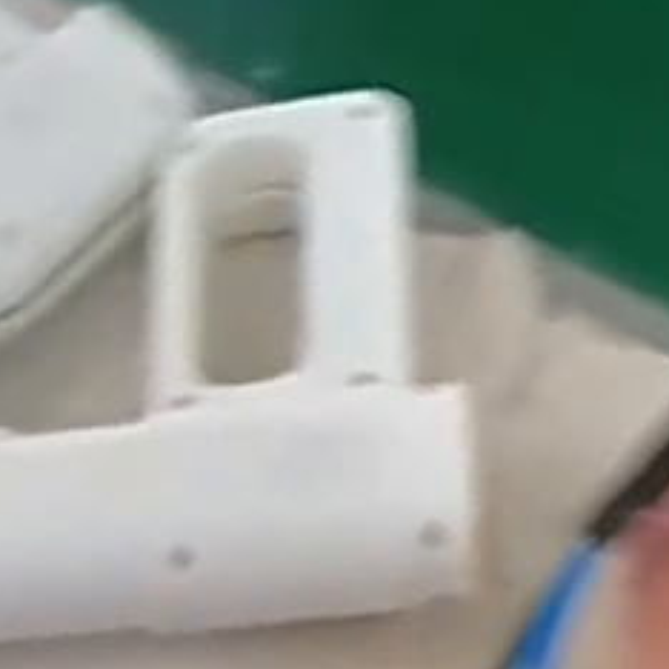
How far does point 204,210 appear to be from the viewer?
603 millimetres

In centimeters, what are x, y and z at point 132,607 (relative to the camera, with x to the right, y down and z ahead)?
(-6.3, 8.6, 51.9)

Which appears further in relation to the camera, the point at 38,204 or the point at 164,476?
the point at 38,204

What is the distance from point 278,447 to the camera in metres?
0.507

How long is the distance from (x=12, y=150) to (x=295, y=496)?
170 mm

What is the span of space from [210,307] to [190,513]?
131mm

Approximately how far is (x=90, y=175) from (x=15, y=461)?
118mm

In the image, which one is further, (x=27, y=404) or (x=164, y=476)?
(x=27, y=404)

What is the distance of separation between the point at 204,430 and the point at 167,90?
0.141 m

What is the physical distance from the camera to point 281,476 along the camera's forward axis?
0.507 meters

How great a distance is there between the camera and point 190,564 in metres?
0.503

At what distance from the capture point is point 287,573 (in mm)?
517

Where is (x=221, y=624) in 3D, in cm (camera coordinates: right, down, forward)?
(-3.6, 9.2, 52.7)

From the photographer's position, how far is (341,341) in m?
0.560

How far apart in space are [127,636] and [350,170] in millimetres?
178

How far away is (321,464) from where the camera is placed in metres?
0.508

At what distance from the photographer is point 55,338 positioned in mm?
605

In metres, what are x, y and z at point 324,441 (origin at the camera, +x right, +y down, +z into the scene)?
(-0.003, 0.033, 0.508)

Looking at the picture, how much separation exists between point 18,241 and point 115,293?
1.80 inches

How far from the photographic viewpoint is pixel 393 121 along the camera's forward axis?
0.606 m

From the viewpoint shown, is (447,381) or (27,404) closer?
(447,381)
